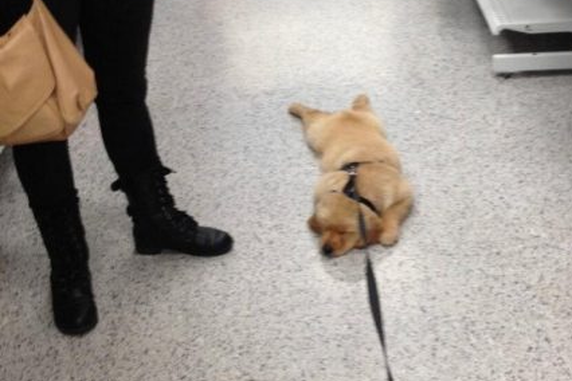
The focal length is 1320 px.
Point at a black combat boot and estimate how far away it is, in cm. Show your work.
Position in the image: (67, 268)
Edges: (58, 205), (79, 334)
Apparent span = sqrt((79 - 58)**2 + (334 - 205)**2) = 131 px
True span ~ 30.3 cm
Distance = focal length * true span / apparent span = 1320 * 30.3 / 131 = 305.3 cm
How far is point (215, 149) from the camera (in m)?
3.848
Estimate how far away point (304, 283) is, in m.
3.209
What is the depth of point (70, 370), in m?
2.960
